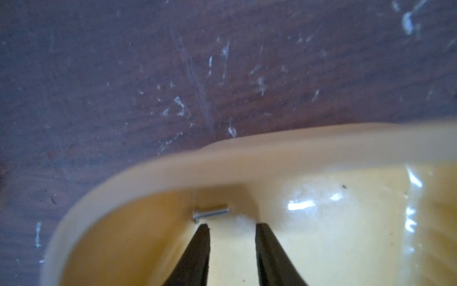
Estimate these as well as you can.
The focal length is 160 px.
Q: Along the gripper's pointing direction, how far is the fingertip plane from the screw at 210,214, in cm?
A: 1.1 cm
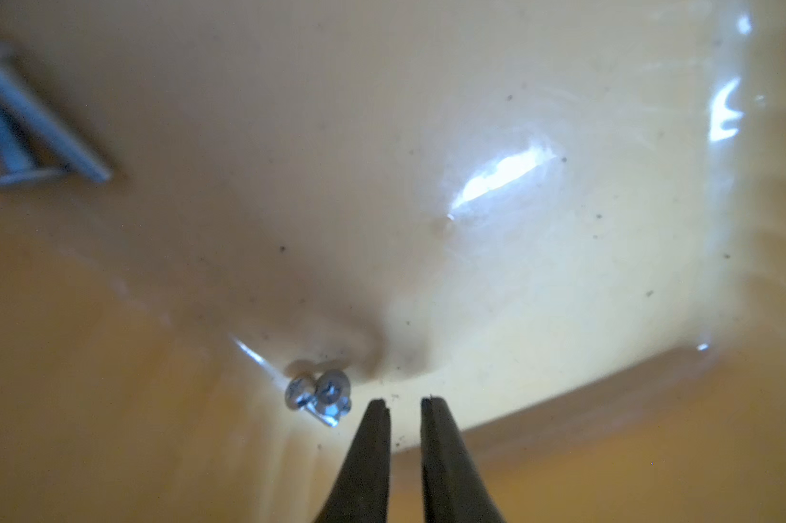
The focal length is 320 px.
Q: Along the gripper's pointing direction, how far is the fingertip plane from the box at 534,74, in cm?
A: 0.7 cm
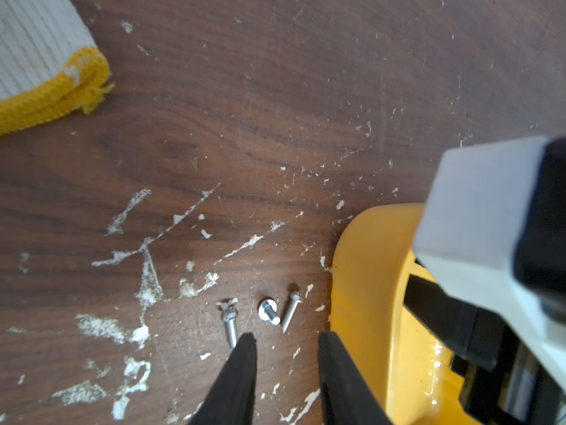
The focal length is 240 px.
Q: Along the gripper's pointing direction, how far is the fingertip plane from the yellow cuff at 20,112?
(A) 3.1 cm (B) 5.5 cm
A: A
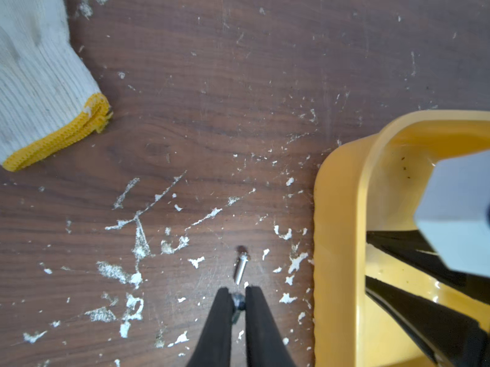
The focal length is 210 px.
Q: Along the gripper's pointing direction, how far is the fingertip plane from the white knitted glove at 11,79?
(A) 24.4 cm (B) 7.5 cm (C) 13.6 cm
A: B
